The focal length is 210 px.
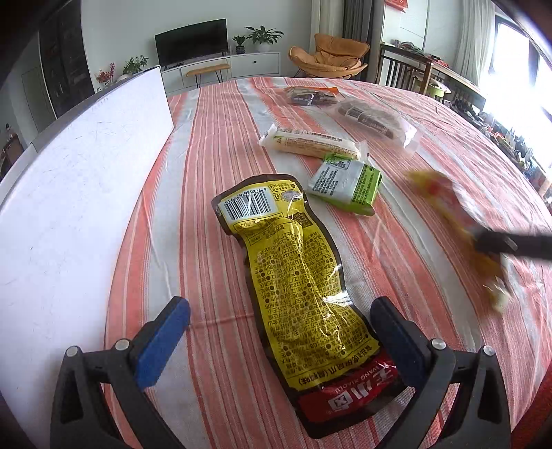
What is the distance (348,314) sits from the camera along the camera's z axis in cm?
10.0

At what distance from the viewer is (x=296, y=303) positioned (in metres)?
0.102

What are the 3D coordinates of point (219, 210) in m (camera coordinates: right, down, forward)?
(-0.038, -0.018, 0.131)

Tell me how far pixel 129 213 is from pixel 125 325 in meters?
0.097

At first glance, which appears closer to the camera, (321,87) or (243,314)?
(243,314)

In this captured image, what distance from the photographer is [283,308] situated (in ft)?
0.337

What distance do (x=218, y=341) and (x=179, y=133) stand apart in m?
0.262

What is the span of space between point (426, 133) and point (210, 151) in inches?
13.32

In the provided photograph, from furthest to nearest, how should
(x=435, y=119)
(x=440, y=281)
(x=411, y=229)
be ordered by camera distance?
1. (x=435, y=119)
2. (x=411, y=229)
3. (x=440, y=281)

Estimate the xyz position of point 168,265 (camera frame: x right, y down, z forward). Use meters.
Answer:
(-0.074, 0.018, 0.128)

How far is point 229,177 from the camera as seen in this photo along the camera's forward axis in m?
0.179

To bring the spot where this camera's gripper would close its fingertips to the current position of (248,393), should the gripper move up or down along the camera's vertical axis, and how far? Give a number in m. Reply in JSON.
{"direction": "down", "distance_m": 0.043}

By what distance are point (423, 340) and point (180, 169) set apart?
0.228m

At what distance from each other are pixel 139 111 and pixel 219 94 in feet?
0.801

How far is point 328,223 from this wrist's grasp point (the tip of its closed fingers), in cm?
6.0

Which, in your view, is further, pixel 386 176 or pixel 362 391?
pixel 386 176

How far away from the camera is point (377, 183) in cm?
15.5

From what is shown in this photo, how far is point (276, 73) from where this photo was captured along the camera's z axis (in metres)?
2.066

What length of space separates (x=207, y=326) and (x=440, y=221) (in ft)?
0.657

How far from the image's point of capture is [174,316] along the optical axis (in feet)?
0.291

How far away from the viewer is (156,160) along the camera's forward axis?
0.667 feet

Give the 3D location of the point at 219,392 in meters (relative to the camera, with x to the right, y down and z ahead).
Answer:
(-0.031, 0.079, 0.084)

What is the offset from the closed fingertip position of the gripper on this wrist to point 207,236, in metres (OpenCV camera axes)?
(-0.049, -0.036, 0.011)

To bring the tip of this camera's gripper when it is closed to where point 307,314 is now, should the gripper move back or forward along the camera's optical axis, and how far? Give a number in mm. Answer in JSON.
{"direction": "back", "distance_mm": 33}

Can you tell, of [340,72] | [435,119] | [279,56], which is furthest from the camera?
[279,56]

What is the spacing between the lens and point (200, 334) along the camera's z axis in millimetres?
103

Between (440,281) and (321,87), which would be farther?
(321,87)
